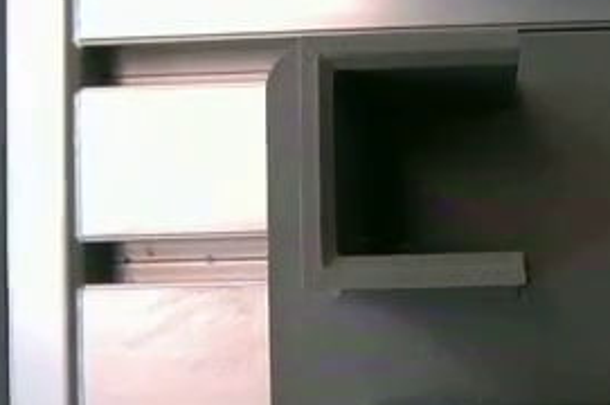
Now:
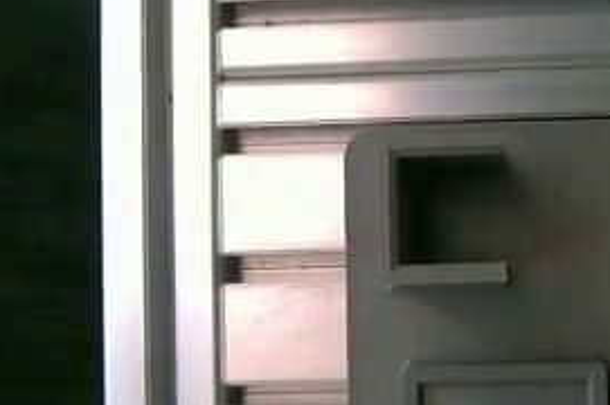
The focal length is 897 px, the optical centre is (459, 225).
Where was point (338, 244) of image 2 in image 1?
[259, 223]
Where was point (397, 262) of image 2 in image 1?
[340, 246]
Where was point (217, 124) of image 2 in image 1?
[73, 41]
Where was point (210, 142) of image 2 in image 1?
[63, 67]
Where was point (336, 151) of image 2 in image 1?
[257, 80]
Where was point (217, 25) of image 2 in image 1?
out of view
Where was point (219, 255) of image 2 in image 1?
[77, 240]
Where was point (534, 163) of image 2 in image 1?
[564, 96]
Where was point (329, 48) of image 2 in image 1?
out of view
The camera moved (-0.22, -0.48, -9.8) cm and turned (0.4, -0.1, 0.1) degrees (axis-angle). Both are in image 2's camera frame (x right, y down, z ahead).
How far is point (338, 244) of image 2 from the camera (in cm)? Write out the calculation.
Same point in image 1: (259, 223)
Lens distortion: small
With the camera's turn undone = (259, 223) rotated by (-0.4, 0.1, -0.1) degrees = (261, 230)
Parallax in x = 261 - 338 = -77 px
Pixels from centre = 261 - 459 = -198 px
Depth = (focal length × move right - pixels from centre × move ahead) / parallax = (897 × (-0.22) - (-198) × (-9.8)) / (-77) = (-197.34 - 1940.4) / (-77) = -2137.74 / (-77) = 27.8 cm
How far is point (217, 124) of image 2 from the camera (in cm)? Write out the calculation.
Same point in image 1: (73, 41)
Lens distortion: small
With the camera's turn undone = (73, 41) rotated by (-0.4, 0.1, -0.1) degrees = (75, 48)
Parallax in x = 75 - 217 = -142 px
Pixels from centre = 75 - 459 = -384 px
Depth = (focal length × move right - pixels from centre × move ahead) / parallax = (897 × (-0.22) - (-384) × (-9.8)) / (-142) = (-197.34 - 3763.2) / (-142) = -3960.54 / (-142) = 27.9 cm
